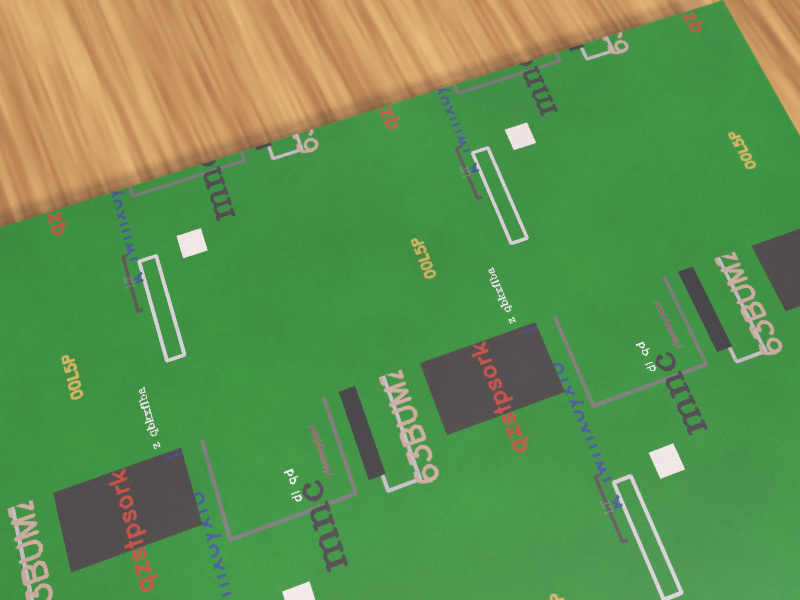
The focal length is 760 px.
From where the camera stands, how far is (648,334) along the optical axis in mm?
191

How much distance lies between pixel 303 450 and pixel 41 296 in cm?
7.7

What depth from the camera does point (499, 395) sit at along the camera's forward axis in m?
0.19

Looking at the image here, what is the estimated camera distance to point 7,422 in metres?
0.18

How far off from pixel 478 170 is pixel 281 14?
83 millimetres

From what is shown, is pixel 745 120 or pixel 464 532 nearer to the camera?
pixel 464 532

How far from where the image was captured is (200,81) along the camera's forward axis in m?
0.23

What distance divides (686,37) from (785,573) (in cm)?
14.3

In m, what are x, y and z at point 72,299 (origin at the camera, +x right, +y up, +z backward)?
(-0.082, 0.000, -0.192)

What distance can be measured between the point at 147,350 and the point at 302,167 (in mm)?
62

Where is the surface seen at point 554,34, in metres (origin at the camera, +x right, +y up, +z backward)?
(0.047, 0.080, -0.232)

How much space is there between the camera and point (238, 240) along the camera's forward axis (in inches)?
7.77

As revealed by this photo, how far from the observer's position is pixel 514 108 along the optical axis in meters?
0.21

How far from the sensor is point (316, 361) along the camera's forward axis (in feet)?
0.62

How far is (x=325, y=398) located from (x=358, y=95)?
3.67 inches

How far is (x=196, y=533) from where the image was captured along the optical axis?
177 millimetres

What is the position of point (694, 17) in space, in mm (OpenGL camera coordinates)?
(84, 80, -218)

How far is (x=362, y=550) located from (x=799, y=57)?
0.19m

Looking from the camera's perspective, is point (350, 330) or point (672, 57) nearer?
point (350, 330)

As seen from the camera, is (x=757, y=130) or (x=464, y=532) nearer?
(x=464, y=532)

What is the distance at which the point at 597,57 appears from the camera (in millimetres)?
214
